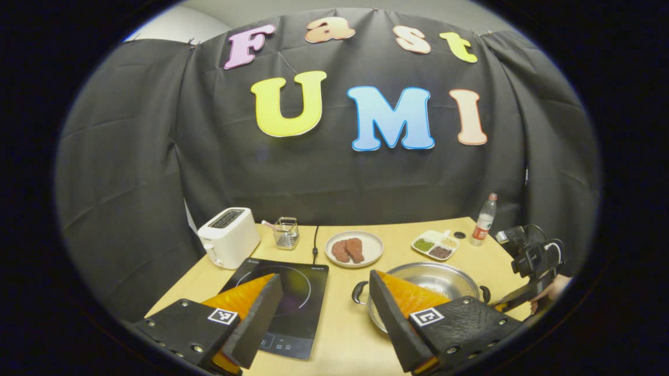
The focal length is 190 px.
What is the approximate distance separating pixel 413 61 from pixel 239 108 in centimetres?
89.1

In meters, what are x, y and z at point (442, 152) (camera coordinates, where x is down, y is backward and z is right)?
(-0.190, -0.751, 0.516)

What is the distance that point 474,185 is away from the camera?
2.575 ft

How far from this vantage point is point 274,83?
68.7 cm

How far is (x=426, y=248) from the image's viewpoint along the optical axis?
0.60m

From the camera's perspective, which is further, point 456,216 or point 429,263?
point 456,216

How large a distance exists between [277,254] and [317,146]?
536mm

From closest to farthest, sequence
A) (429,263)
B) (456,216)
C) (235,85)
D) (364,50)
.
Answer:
(429,263), (364,50), (235,85), (456,216)

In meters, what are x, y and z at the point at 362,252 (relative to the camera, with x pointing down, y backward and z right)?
(0.271, -0.639, 0.104)

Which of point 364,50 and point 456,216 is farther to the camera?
point 456,216

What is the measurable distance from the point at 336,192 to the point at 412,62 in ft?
2.70

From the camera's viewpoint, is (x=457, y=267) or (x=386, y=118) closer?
(x=457, y=267)

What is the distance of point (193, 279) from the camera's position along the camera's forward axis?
16.56 inches

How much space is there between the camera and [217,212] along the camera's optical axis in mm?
895

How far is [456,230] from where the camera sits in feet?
2.32

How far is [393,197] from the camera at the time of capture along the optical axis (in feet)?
2.74

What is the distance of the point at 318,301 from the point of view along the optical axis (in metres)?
0.37

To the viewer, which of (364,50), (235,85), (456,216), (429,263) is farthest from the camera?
(456,216)

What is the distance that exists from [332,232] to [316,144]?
0.45 m

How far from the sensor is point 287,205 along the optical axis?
0.88 meters

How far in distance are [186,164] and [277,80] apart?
744 mm

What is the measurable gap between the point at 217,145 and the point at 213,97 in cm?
31.2

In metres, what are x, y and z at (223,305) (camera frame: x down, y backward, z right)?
(0.088, -0.080, -0.072)
